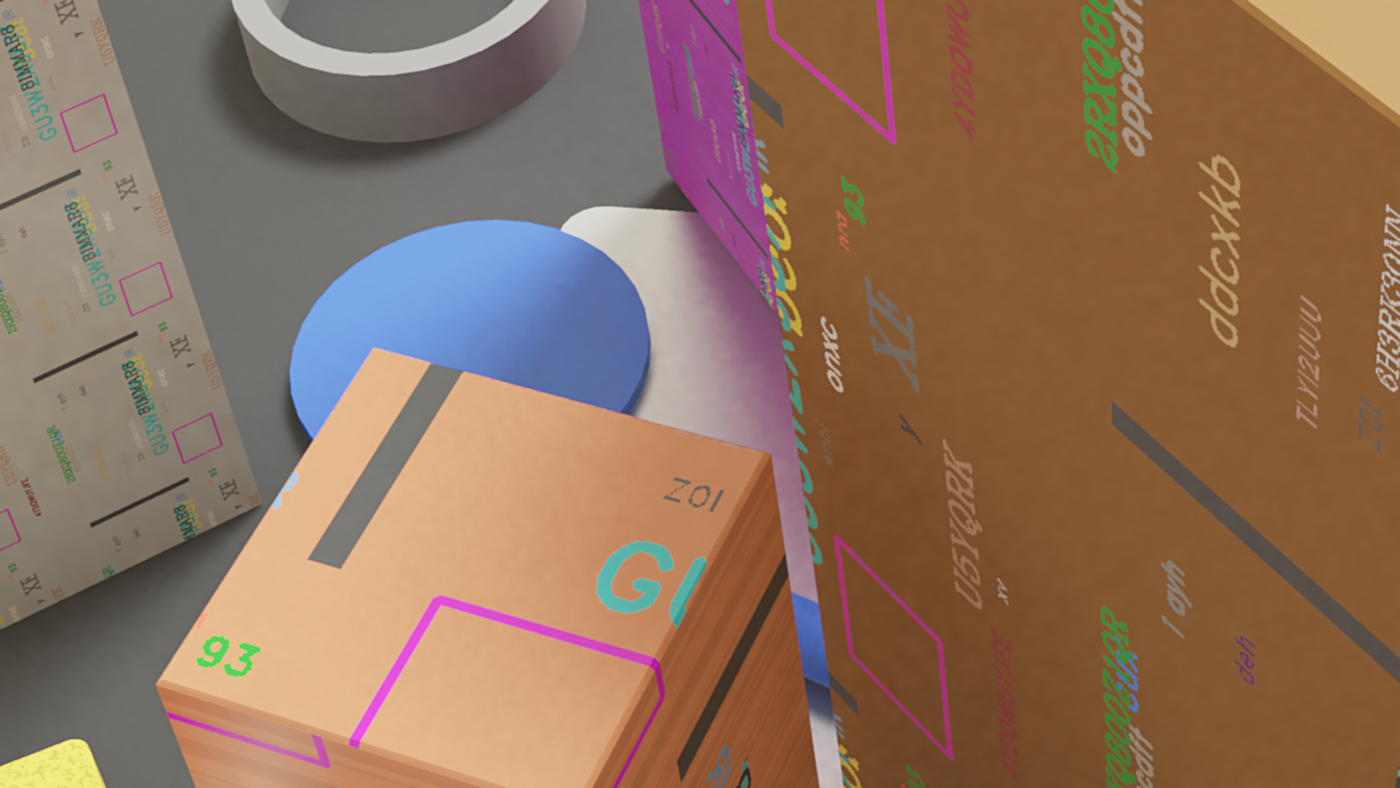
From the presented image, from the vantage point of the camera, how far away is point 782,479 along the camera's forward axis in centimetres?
77.5

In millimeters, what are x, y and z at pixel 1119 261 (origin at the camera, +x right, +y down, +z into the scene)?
(58, -18, 461)

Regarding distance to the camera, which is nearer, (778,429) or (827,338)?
(827,338)

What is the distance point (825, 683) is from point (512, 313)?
0.140 m

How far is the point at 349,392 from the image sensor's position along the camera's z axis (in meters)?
0.548

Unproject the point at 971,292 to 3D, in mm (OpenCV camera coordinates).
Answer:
(41, -15, 509)

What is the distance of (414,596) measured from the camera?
20.39 inches

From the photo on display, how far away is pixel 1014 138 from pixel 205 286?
40.8cm

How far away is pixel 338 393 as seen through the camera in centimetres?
80.3

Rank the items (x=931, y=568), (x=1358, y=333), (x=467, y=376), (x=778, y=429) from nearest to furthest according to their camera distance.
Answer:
1. (x=1358, y=333)
2. (x=467, y=376)
3. (x=931, y=568)
4. (x=778, y=429)

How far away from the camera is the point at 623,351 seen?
0.801m

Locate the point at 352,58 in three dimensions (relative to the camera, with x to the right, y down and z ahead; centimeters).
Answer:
(-8.9, -8.6, 85.5)

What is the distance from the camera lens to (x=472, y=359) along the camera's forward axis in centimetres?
80.5

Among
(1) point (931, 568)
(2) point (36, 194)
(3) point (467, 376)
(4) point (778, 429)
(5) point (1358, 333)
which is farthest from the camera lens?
(4) point (778, 429)

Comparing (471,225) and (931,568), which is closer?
(931,568)

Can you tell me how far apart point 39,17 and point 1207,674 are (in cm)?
28.8

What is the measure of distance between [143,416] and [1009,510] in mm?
275

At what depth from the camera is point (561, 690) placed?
0.503 m

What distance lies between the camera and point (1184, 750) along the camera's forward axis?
1.737ft

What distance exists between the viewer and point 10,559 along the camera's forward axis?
2.495 ft

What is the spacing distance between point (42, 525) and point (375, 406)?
23.6cm

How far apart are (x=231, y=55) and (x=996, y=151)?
45.6 cm
